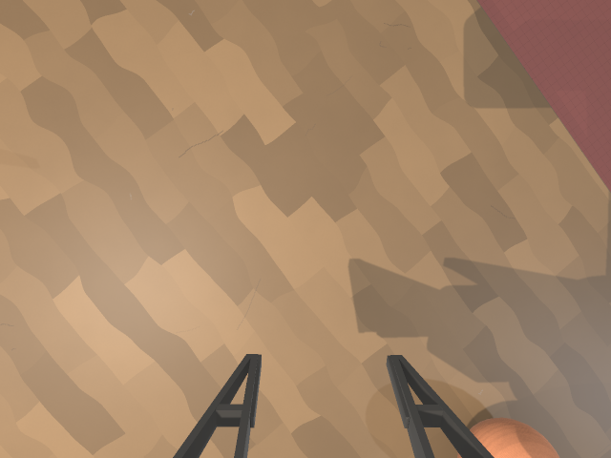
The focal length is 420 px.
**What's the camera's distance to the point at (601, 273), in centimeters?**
around 27.7 cm

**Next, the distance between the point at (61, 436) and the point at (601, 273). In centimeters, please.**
around 35.0 cm

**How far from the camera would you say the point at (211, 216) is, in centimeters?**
around 25.0 cm

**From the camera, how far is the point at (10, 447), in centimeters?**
around 24.0 cm

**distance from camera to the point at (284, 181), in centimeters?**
around 25.4 cm

